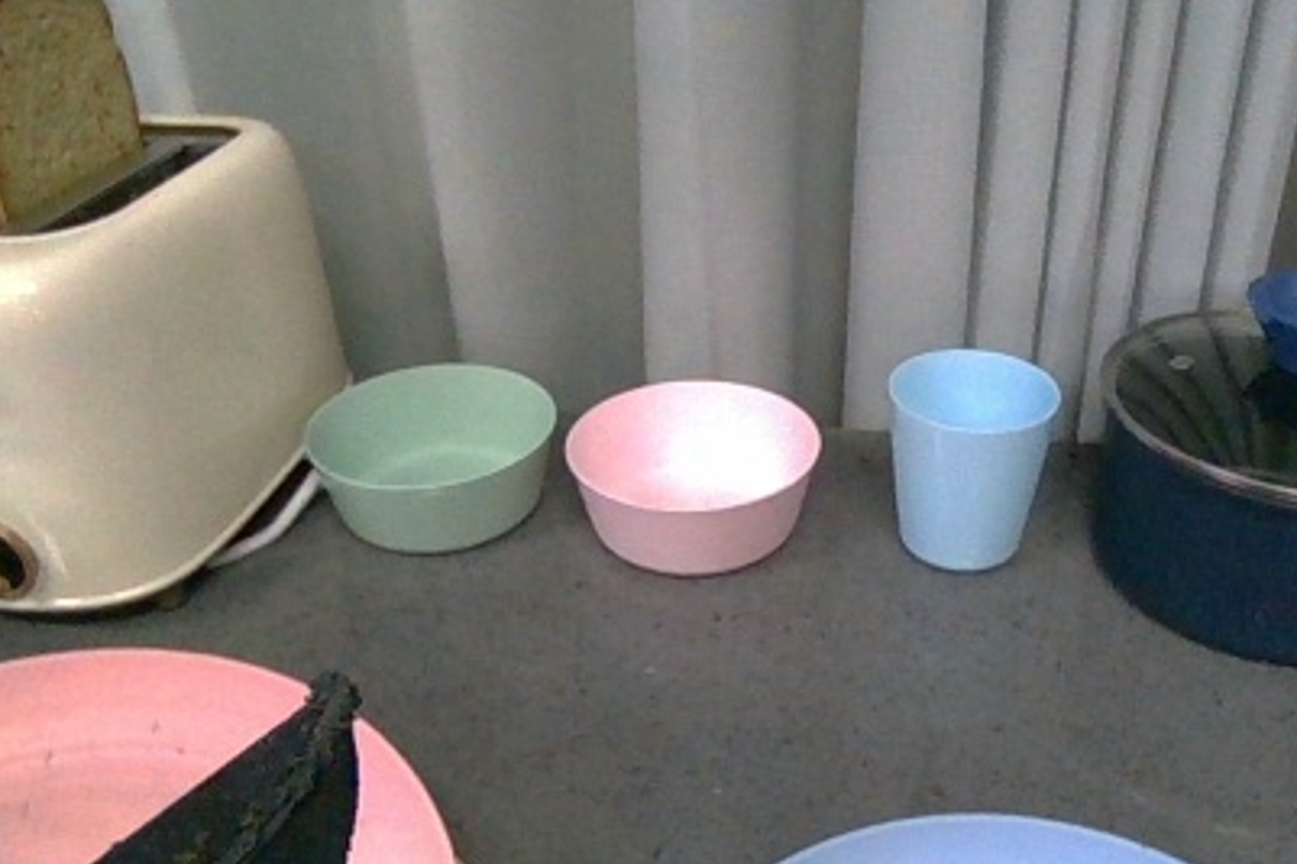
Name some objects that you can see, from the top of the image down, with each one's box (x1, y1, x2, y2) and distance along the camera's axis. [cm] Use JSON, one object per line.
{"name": "light blue cup", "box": [889, 349, 1061, 573], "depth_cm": 53.3}
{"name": "green bowl", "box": [307, 362, 556, 553], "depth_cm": 65.8}
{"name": "pink bowl", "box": [566, 382, 822, 576], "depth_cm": 63.6}

